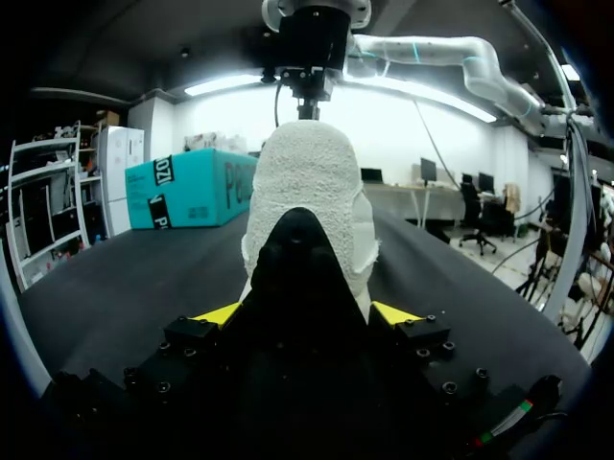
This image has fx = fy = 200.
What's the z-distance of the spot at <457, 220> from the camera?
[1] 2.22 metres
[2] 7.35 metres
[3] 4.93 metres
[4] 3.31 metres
[4] 3.31 metres
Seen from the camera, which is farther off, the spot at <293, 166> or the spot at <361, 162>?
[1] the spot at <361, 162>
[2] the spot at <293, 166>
[1] the spot at <361, 162>
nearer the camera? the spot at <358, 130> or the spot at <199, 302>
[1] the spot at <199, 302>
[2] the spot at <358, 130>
[1] the spot at <199, 302>
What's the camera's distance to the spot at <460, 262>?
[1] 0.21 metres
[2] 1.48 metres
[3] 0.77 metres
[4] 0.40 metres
[1] 0.21 metres
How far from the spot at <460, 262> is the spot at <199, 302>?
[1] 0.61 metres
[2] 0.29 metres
[2] 0.29 metres
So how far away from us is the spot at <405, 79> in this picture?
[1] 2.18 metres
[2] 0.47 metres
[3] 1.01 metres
[1] 2.18 metres
